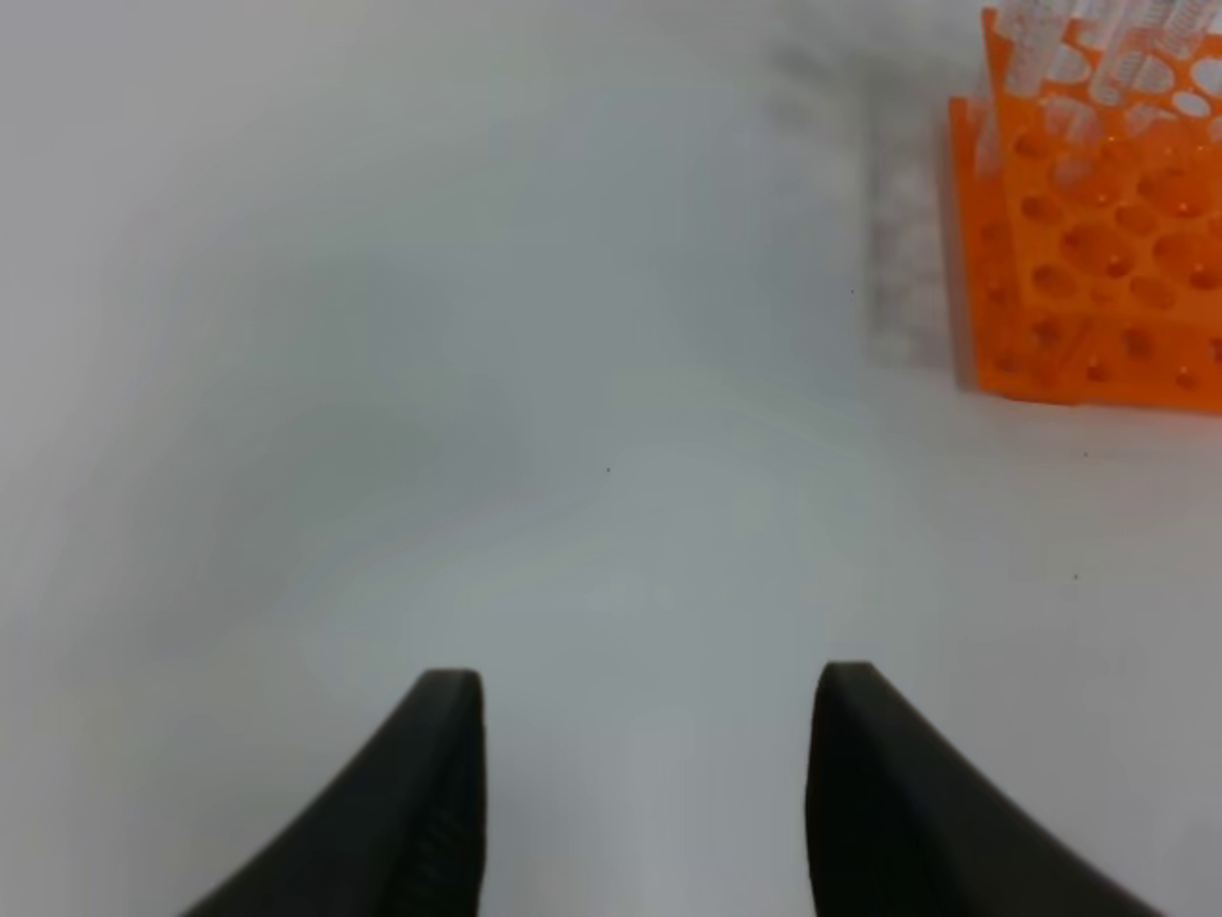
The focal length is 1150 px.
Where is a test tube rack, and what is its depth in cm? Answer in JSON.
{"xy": [1089, 234], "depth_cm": 44.3}
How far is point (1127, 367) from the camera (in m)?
0.465
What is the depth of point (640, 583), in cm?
40.8
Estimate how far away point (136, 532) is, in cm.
40.5
